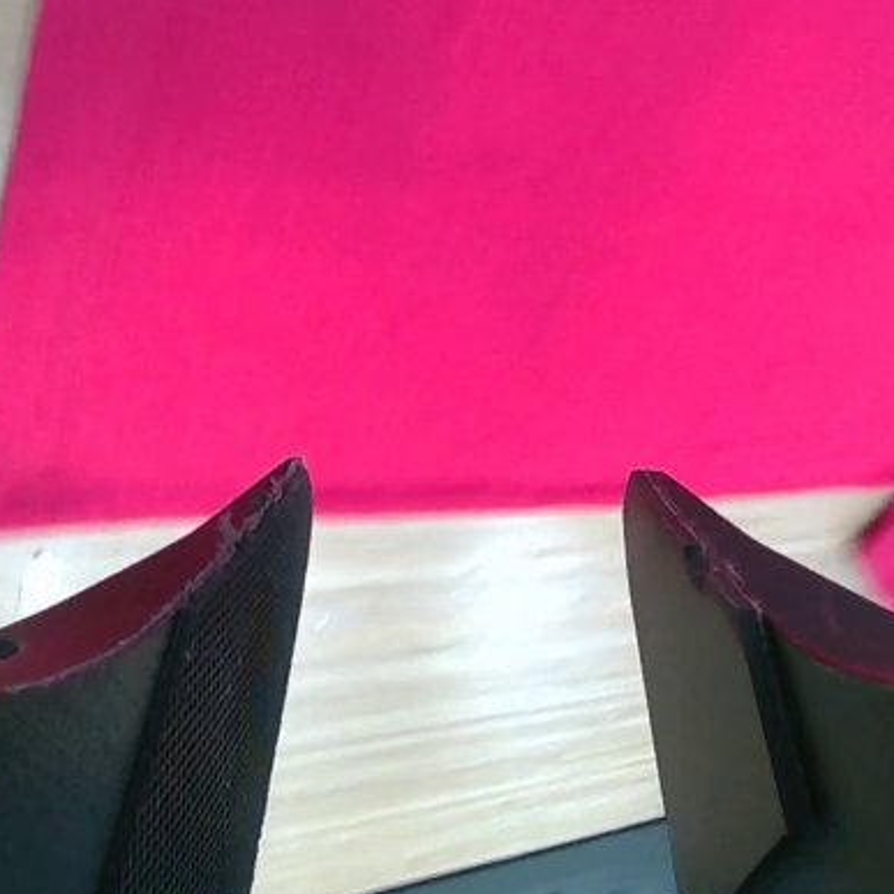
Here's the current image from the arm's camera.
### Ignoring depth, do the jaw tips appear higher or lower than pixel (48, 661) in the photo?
higher

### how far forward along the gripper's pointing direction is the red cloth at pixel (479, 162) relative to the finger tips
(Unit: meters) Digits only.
0.104

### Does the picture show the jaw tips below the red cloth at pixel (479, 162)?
yes

